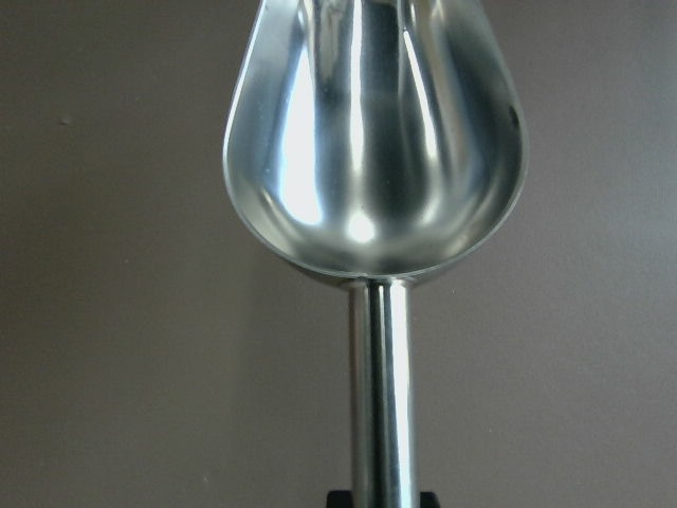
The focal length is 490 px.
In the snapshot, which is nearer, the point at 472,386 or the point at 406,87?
the point at 406,87

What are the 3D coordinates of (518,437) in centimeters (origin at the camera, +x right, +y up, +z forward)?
(10.3, -10.7, 28.1)

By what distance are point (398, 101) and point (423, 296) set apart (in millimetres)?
155

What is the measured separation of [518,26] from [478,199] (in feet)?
0.66

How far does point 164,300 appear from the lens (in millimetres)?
284

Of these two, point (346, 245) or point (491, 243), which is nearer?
point (346, 245)

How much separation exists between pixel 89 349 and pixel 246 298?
0.310 ft

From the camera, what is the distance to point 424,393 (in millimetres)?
282

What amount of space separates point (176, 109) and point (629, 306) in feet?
0.96

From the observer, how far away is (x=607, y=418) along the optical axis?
0.28m

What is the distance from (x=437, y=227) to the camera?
0.15 metres

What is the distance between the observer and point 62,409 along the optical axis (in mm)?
278

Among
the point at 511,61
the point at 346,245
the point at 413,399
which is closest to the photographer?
the point at 346,245

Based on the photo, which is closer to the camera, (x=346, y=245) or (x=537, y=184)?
(x=346, y=245)

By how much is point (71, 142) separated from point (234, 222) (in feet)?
0.36

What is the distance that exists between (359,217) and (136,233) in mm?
187

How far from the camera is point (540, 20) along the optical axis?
0.30m

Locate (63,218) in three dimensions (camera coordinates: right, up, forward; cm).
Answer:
(-16.2, 2.0, 28.7)

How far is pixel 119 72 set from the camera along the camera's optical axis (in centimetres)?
29.5

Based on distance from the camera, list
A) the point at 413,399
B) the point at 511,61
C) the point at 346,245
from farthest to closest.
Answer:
the point at 511,61
the point at 413,399
the point at 346,245

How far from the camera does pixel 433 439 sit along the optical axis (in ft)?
0.92

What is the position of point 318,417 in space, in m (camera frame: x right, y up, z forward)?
(-0.012, -0.095, 0.280)

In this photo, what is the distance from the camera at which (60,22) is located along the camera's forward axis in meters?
0.30
